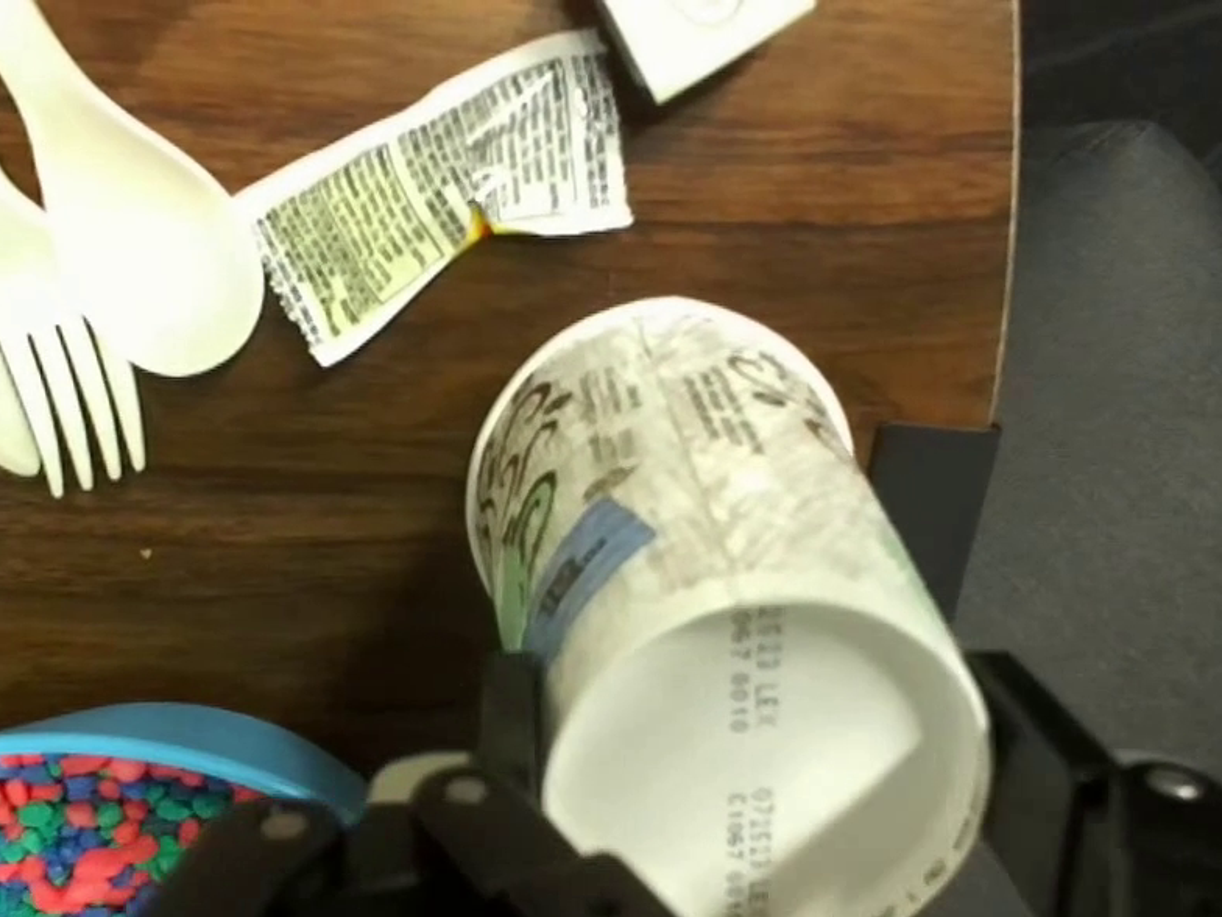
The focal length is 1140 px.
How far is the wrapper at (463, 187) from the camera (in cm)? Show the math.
Physical span ≈ 7.9 cm
Endpoints: (267, 280), (617, 115)
Span in pixels = √((617 − 267)² + (280 − 115)²) = 387 px
Distance = focal length × physical span / span in pixels = 1140 × 7.9 / 387 = 23.3 cm
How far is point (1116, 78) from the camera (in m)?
1.238
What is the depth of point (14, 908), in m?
0.281
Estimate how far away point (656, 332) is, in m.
0.214
